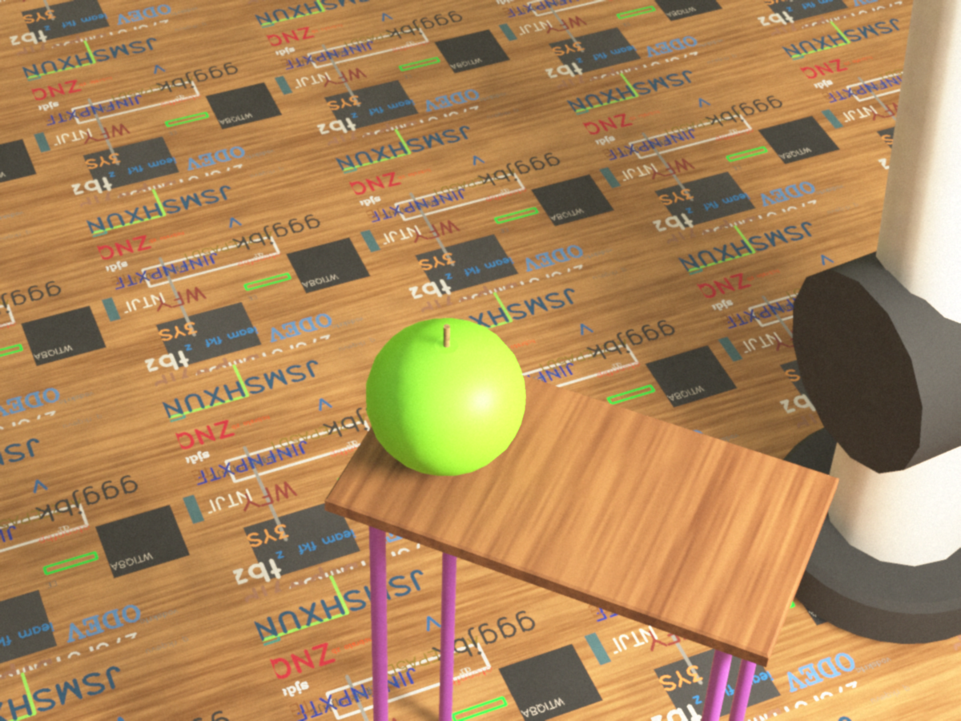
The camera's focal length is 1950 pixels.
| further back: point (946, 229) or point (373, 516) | point (946, 229) |
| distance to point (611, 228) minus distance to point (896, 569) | 9.0 in |
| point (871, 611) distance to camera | 40.2 in |
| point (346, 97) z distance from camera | 53.0 in |
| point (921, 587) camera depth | 40.3 in |
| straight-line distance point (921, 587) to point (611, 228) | 13.6 in |
